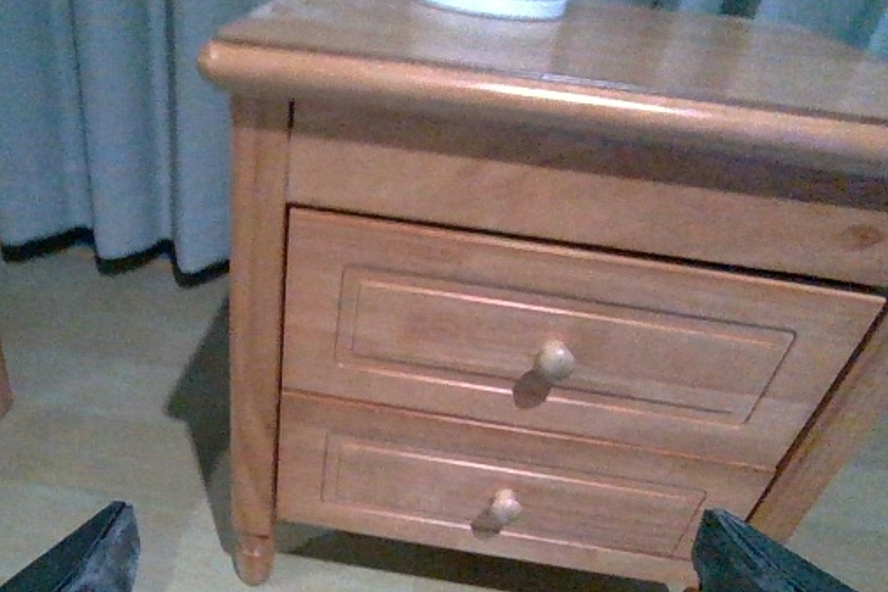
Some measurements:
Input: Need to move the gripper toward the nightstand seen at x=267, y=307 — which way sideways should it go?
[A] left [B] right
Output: [A] left
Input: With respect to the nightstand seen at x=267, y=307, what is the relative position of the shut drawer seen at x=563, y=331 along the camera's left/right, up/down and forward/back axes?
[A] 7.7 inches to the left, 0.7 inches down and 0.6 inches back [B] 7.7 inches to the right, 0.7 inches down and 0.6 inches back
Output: [B] 7.7 inches to the right, 0.7 inches down and 0.6 inches back
